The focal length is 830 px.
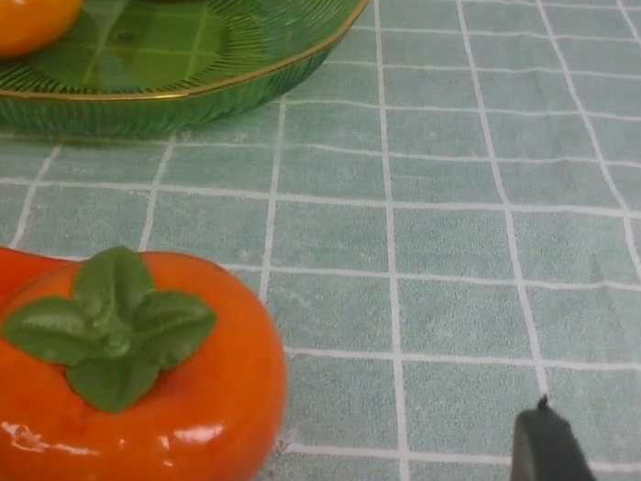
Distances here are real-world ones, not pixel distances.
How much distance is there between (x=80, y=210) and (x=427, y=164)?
150 millimetres

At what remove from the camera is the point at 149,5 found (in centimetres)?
46.5

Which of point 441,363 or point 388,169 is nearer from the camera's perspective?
point 441,363

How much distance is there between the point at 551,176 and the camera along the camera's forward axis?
367 millimetres

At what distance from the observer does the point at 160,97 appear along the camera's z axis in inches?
12.96

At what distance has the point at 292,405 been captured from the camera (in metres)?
0.268

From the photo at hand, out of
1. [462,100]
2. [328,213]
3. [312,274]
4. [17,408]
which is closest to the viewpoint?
[17,408]

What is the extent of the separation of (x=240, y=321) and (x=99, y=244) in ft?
0.381

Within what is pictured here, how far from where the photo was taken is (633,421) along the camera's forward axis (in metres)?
0.269

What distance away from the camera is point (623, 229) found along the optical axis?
0.343 m

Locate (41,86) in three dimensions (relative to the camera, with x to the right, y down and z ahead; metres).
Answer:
(-0.131, -0.072, 0.395)

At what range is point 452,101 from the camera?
0.410 metres

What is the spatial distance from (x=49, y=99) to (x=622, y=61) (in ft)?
0.965

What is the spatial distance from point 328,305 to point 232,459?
10.7 cm

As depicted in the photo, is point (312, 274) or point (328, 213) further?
point (328, 213)

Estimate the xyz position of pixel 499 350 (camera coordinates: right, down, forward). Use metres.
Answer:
(0.062, 0.038, 0.289)

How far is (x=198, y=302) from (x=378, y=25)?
0.948ft

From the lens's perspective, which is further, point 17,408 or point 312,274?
point 312,274

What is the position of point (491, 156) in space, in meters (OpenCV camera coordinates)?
(0.077, -0.038, 0.376)

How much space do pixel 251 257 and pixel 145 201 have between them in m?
0.054

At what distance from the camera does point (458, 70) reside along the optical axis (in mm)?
432

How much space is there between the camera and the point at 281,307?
30.0 cm

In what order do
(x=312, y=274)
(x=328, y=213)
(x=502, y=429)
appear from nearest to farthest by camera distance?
(x=502, y=429) → (x=312, y=274) → (x=328, y=213)
